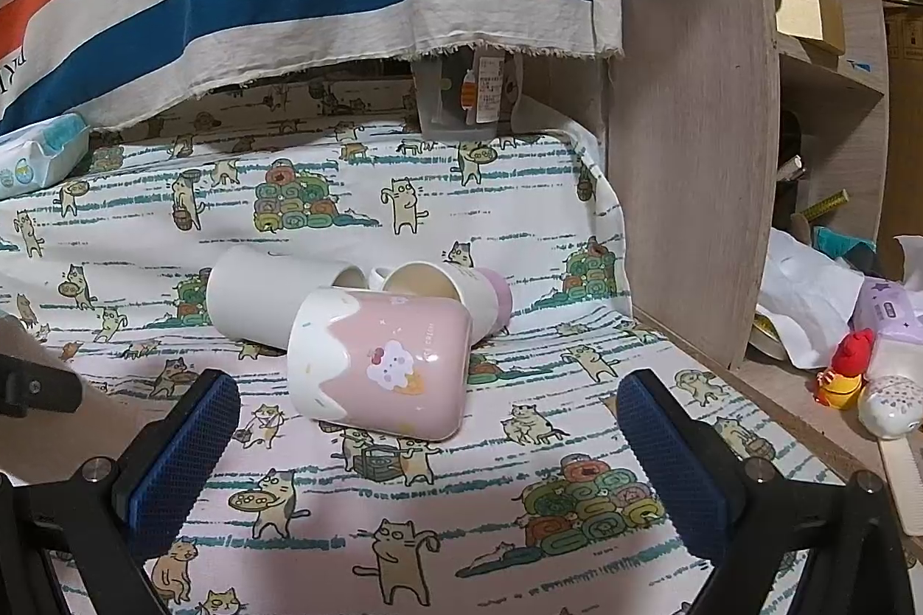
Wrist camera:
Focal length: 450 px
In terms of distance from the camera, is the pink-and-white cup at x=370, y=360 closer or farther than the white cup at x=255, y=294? closer
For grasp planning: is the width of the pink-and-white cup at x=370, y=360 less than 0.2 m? yep
